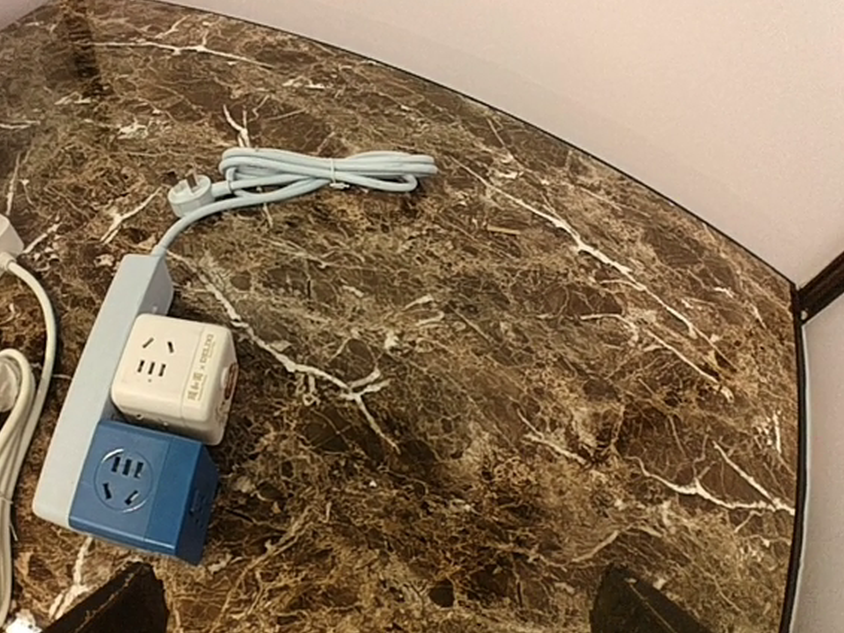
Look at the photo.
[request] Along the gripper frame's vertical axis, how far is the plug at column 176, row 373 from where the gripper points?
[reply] down 3.8 centimetres
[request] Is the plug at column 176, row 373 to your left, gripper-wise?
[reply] yes
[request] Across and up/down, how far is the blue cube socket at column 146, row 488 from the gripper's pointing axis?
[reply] left 11.2 centimetres; down 7.1 centimetres
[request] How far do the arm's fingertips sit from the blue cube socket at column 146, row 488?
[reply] 17.0 centimetres
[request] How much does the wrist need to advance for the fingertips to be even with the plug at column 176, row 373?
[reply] 16.0 centimetres
